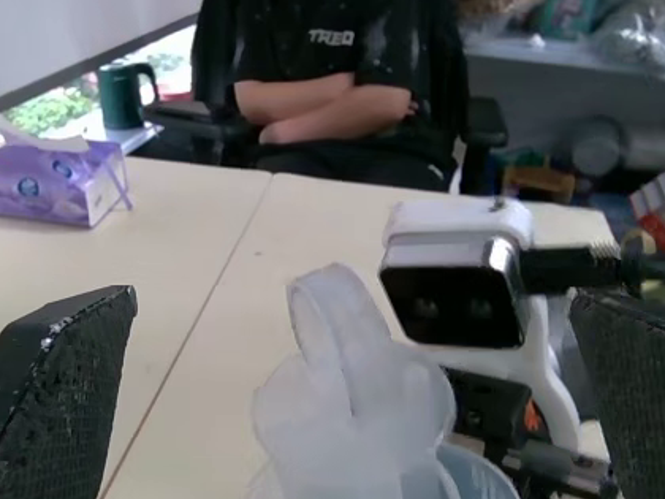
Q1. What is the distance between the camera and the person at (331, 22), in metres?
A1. 1.147

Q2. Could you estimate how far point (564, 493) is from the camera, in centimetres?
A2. 18.3

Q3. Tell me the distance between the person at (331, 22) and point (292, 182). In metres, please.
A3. 0.536

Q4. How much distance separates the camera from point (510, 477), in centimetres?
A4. 18.8

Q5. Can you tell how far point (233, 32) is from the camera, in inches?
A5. 50.7

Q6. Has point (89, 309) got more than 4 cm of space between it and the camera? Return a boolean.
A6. True

